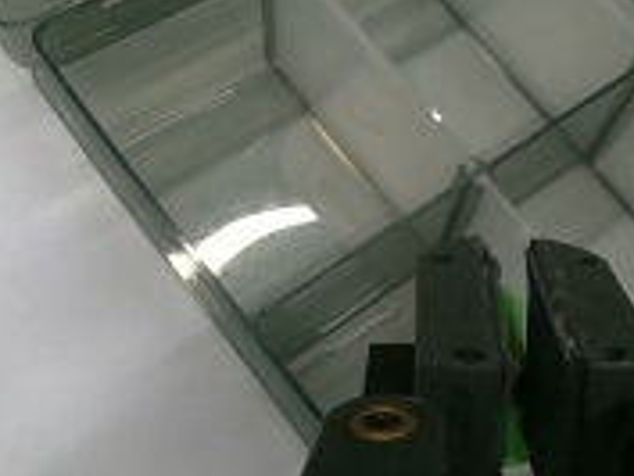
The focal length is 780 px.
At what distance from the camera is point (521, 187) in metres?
0.163

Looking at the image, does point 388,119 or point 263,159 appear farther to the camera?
point 263,159

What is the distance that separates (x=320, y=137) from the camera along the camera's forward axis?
18.5 cm

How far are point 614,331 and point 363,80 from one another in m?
0.088

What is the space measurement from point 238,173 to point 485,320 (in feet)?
0.343

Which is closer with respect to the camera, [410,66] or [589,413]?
[589,413]

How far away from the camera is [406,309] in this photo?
16.7cm

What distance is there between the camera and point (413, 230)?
13.8 centimetres

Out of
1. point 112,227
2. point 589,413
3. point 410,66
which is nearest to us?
point 589,413

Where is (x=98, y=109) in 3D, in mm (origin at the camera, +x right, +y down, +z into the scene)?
(-47, -28, 186)

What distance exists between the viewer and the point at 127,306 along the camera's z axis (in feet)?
0.551

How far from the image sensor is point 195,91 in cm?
18.9

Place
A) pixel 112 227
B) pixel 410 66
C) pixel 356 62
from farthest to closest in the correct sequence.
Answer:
pixel 410 66 > pixel 112 227 > pixel 356 62

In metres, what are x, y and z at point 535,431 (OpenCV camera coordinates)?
(0.026, 0.023, 0.088)

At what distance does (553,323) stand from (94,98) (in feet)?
0.437

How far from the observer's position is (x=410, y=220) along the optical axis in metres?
0.133

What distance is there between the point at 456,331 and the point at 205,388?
0.089 meters

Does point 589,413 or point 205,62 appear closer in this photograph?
point 589,413

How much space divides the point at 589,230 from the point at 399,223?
68 mm

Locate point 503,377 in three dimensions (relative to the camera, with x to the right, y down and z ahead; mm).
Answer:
(19, 14, 77)

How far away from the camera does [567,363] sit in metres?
0.077

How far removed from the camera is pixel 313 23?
0.525ft
